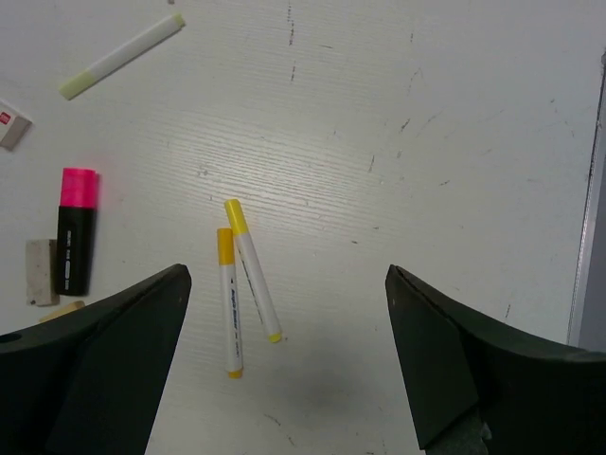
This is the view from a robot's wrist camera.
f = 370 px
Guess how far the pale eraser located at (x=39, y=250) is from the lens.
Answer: 303 mm
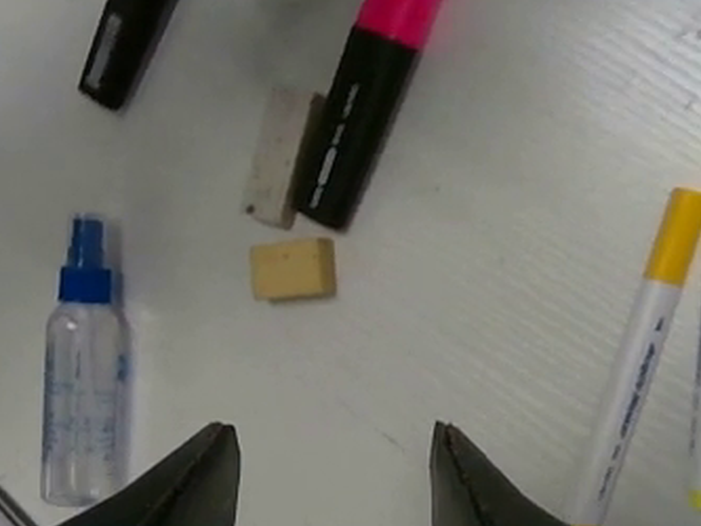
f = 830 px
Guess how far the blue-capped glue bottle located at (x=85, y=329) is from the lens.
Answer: 362 mm
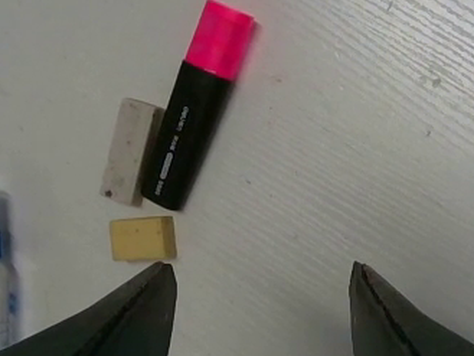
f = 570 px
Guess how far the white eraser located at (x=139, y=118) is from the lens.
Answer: 291 mm
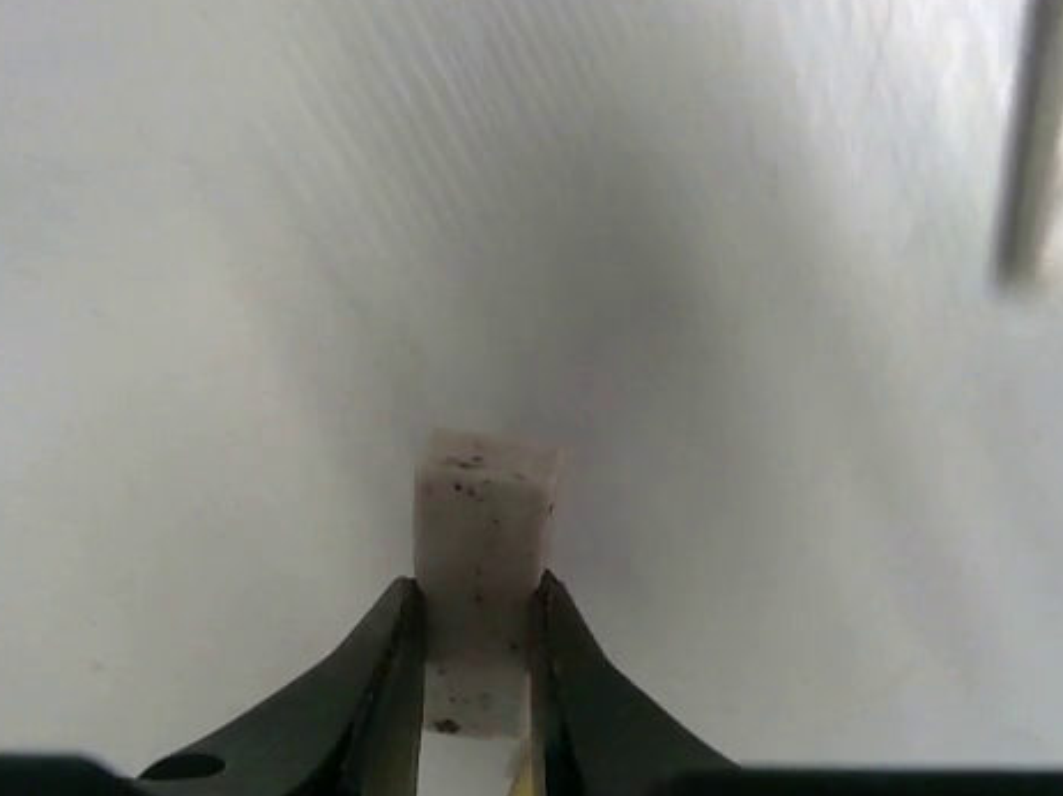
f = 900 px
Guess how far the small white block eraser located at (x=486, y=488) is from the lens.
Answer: 125 mm
